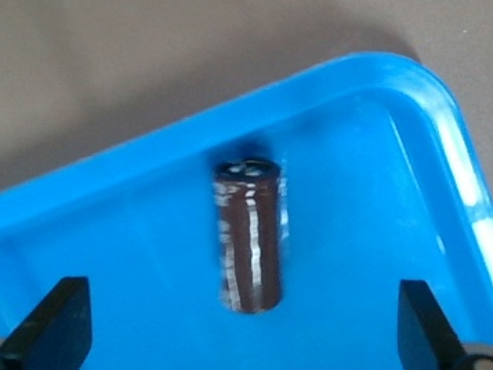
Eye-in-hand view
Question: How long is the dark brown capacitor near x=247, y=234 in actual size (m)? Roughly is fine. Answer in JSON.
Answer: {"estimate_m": 0.07}

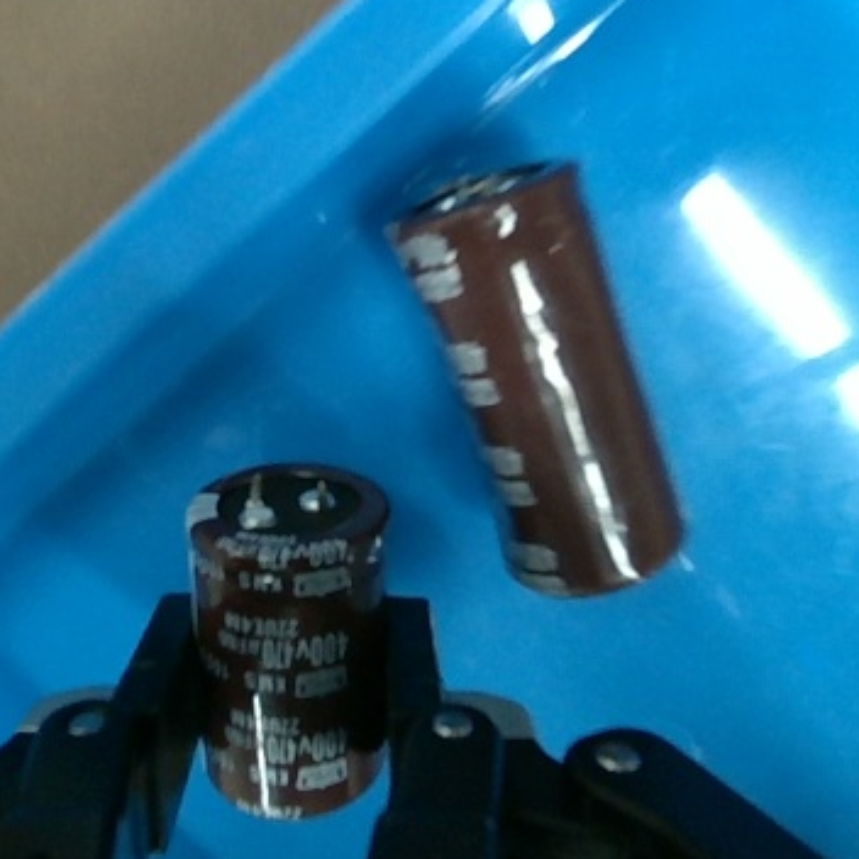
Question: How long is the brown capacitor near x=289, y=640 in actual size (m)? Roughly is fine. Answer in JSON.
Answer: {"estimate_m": 0.05}

